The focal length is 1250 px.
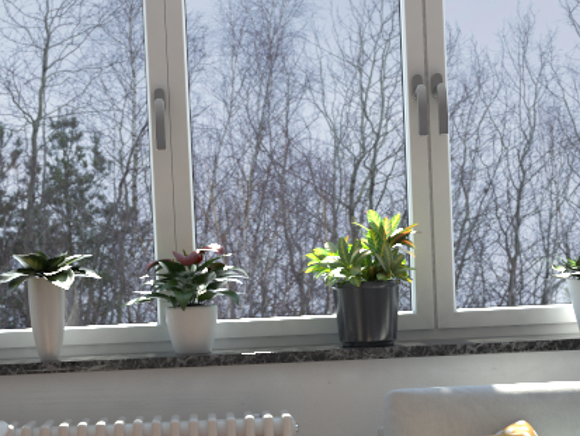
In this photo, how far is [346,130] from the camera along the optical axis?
378cm

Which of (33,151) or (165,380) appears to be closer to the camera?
(165,380)

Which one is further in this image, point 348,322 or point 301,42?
point 301,42

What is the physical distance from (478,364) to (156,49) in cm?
130

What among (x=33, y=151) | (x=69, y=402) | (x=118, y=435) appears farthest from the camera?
(x=33, y=151)

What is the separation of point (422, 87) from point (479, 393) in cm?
96

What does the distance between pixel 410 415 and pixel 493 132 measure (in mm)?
1029

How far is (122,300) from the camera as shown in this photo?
3.71 m

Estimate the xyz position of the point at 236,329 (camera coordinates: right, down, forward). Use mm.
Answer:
(-158, 332, 3695)

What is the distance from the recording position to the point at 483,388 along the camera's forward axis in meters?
3.21

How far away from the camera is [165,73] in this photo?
3.71m

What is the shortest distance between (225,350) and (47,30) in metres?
1.10

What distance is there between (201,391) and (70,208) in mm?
704

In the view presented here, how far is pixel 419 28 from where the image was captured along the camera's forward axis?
3770 millimetres

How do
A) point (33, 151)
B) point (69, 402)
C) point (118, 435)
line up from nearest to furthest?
point (118, 435)
point (69, 402)
point (33, 151)

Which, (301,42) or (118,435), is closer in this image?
(118,435)

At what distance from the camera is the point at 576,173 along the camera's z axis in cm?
382

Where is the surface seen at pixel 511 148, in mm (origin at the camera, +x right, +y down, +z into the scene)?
(649, -200, 3815)

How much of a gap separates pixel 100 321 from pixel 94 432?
0.52 m

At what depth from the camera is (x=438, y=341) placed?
12.0 feet

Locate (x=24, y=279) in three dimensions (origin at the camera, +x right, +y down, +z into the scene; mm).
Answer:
(-729, 166, 3373)

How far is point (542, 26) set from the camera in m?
3.84

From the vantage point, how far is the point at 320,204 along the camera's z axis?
377 cm
